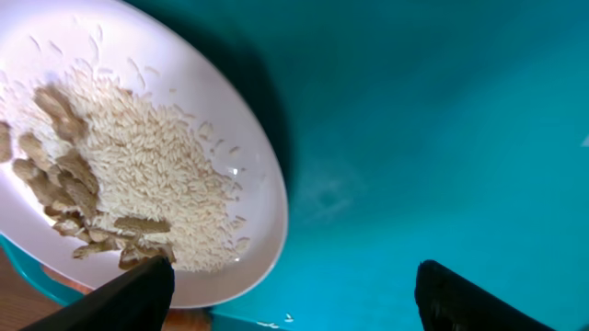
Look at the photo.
The gap between the jaw tips and the white plate seen at (62, 23) is about 5.4 inches.
For the tool tip to get to the teal tray seen at (416, 96), move it 2.0 inches to the right, 1.7 inches up and 2.2 inches forward.
